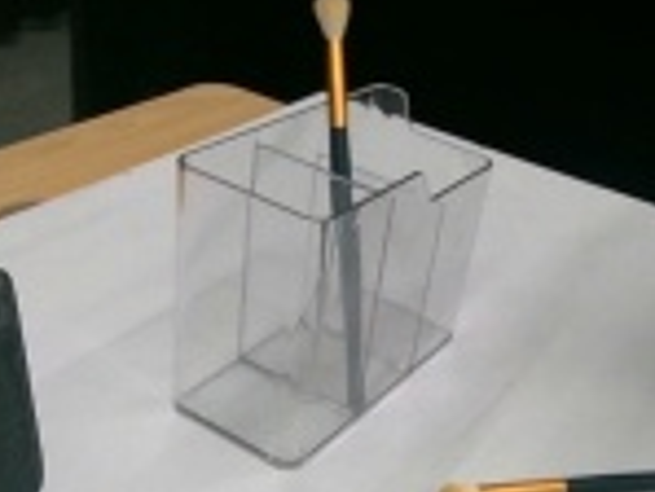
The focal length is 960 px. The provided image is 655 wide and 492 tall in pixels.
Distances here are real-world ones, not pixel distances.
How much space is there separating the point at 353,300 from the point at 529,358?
131 millimetres

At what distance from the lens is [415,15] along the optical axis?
1.157 meters

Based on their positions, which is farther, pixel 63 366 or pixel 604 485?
pixel 63 366

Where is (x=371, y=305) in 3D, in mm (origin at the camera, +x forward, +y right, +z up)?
(345, 17, -22)

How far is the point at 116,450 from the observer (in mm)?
346

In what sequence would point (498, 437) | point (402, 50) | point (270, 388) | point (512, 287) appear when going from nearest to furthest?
point (270, 388) → point (498, 437) → point (512, 287) → point (402, 50)

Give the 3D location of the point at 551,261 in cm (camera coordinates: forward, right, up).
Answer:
(51.3, 12.3, -0.9)

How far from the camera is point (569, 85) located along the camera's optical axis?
3.387ft

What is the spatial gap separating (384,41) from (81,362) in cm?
87.9

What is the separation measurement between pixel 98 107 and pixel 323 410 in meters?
1.352

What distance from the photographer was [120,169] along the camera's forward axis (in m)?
0.596

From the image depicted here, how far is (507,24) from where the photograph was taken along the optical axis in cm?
106.5

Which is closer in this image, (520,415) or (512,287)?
(520,415)

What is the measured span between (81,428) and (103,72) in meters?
1.317

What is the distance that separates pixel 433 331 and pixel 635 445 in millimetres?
97

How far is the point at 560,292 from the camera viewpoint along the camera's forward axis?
1.587 ft

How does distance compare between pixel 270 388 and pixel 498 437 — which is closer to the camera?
pixel 270 388

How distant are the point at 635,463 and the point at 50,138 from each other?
1.388 ft

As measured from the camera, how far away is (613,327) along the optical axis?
1.508 feet

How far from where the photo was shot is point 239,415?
1.161 feet

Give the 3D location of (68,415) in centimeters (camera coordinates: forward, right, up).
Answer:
(36.0, -9.5, -6.4)

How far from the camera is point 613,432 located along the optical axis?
1.254 feet

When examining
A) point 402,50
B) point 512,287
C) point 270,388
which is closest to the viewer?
point 270,388
